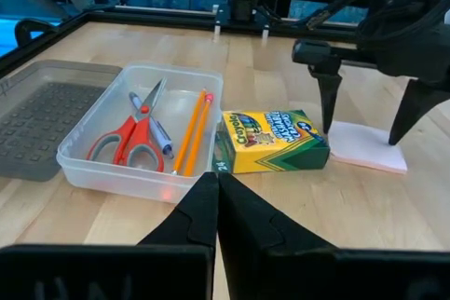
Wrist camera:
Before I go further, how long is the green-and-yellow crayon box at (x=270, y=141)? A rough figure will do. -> 11 cm
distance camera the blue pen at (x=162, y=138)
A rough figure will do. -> 32 cm
